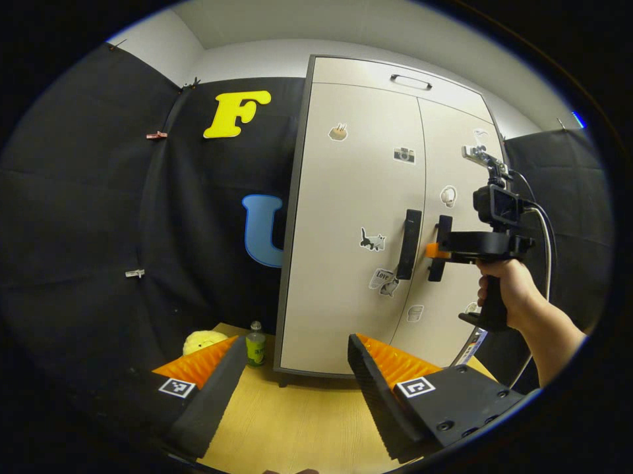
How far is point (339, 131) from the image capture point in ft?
1.269

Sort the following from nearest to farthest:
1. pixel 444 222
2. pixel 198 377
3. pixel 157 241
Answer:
pixel 198 377, pixel 444 222, pixel 157 241

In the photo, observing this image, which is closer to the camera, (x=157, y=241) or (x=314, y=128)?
(x=314, y=128)

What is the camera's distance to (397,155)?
0.387 meters

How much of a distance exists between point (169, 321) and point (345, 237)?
1010 mm

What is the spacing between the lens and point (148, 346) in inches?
24.97

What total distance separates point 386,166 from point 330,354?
1.648 ft

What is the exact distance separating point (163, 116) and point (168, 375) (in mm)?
1155

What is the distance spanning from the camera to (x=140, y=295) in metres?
0.666

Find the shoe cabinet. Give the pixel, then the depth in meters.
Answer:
[377, 224], 0.401 meters

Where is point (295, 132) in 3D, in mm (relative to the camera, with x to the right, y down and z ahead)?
(-79, -489, 768)

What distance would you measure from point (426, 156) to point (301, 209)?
0.992ft

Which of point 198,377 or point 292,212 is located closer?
point 198,377

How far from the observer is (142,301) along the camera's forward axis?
67.3 cm

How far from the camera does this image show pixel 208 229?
779mm

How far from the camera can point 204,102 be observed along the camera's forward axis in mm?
724

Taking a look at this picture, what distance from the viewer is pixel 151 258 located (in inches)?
28.52

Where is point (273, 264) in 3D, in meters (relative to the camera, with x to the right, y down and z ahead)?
(-0.166, 0.121, 0.796)

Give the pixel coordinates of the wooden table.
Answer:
[298, 428]
